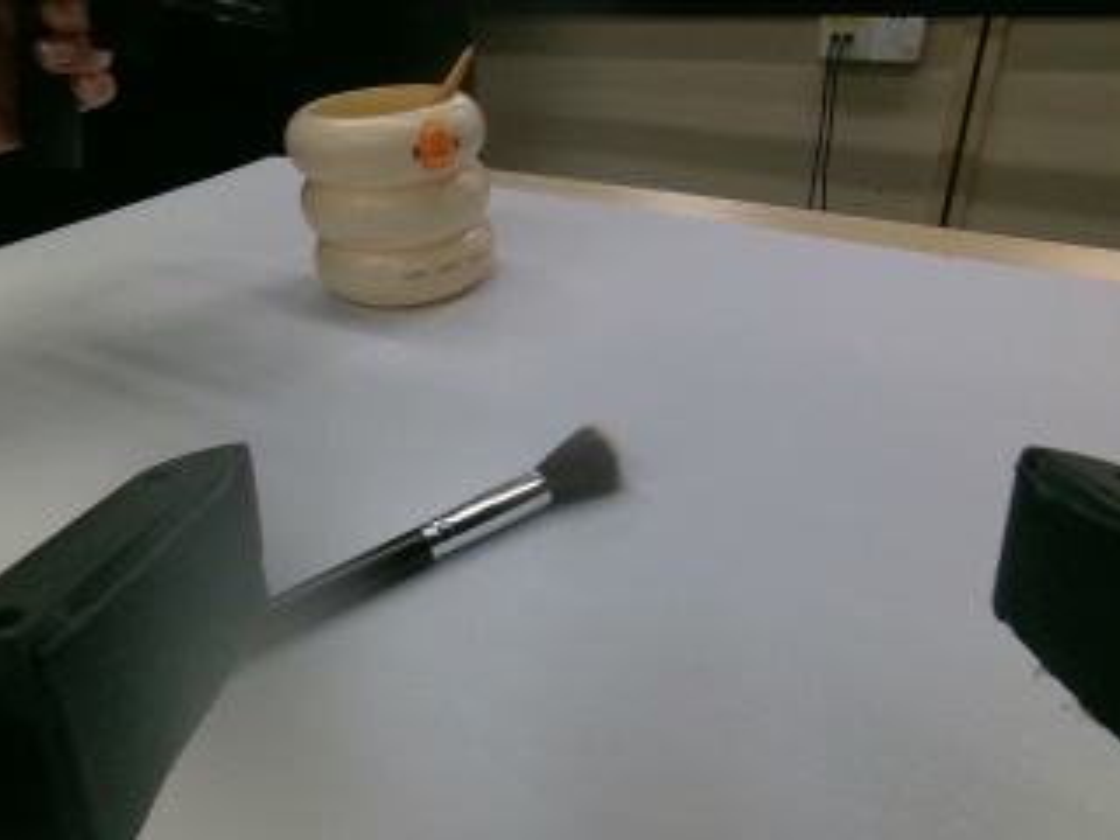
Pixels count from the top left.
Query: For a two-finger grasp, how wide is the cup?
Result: 0.096 metres
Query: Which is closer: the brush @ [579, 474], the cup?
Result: the brush
